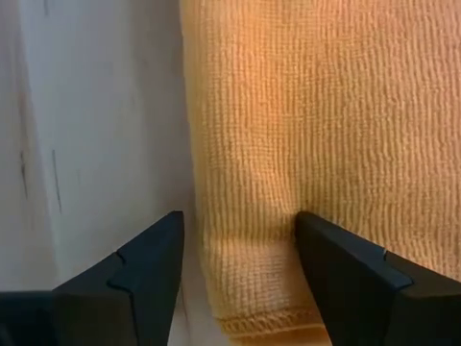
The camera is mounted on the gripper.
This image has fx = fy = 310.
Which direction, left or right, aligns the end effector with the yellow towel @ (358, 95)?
Right.

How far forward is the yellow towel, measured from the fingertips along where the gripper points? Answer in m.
Roughly 0.01m ahead of the tips.

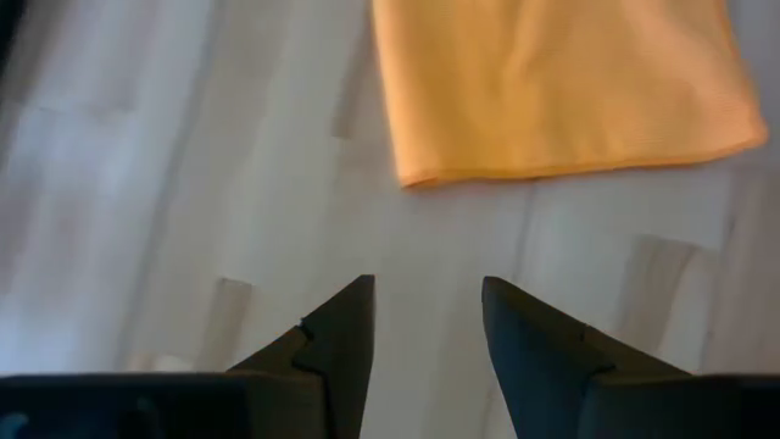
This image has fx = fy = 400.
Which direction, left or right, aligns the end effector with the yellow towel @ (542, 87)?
Right.

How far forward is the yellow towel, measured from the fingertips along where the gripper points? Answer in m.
Roughly 0.14m ahead of the tips.

